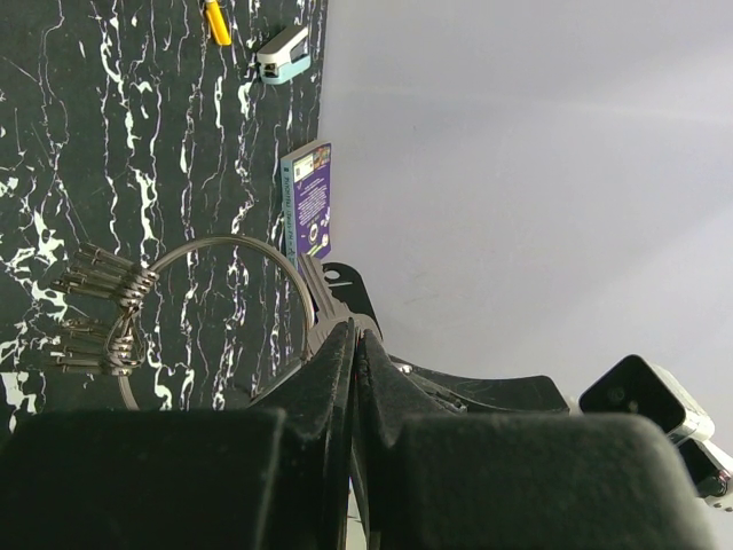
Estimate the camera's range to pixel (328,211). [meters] 0.783 m.
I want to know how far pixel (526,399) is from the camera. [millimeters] 207 mm.
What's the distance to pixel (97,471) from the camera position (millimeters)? 31 mm.
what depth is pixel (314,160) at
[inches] 27.3 in.
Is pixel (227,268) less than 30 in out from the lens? Yes.
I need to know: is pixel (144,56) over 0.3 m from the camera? Yes.
